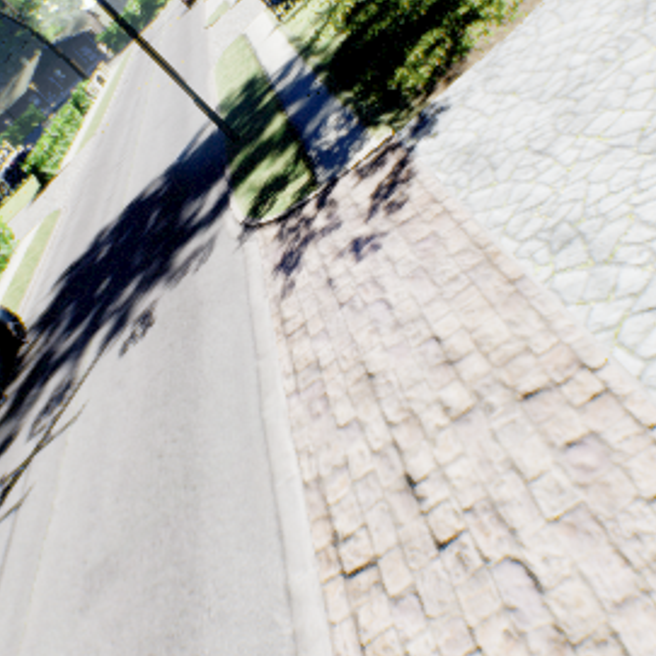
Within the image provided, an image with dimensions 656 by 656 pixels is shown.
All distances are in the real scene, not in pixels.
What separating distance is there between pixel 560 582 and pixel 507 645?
563 mm

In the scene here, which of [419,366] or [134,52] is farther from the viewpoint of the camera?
[134,52]

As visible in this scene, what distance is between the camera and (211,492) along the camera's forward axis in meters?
9.84

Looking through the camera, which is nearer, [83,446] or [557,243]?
[557,243]

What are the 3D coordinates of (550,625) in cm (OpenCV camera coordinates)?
(145, 192, 581)

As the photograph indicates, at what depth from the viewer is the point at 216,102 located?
83.2 feet

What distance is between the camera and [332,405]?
9.18 meters

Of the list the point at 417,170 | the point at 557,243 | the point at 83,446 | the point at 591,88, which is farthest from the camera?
the point at 83,446

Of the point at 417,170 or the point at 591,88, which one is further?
the point at 417,170

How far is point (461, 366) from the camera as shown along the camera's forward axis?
320 inches

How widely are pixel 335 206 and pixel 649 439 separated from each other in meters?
7.51

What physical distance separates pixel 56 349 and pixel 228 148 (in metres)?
6.73

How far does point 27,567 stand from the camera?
11989 mm

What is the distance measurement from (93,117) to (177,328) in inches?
1717

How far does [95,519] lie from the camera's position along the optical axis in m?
11.5

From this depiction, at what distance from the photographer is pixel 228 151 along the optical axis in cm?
1986

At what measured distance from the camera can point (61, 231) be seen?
29.9 metres

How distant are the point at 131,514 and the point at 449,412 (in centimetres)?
517

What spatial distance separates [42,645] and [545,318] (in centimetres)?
739

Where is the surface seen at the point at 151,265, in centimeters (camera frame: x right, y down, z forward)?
(-424, -156, 1812)

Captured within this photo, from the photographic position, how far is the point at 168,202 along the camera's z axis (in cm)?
2111

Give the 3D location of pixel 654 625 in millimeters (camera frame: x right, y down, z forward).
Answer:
(1968, 1751, 5379)

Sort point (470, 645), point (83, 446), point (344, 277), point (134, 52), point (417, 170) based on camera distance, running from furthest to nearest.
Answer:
point (134, 52) → point (83, 446) → point (417, 170) → point (344, 277) → point (470, 645)
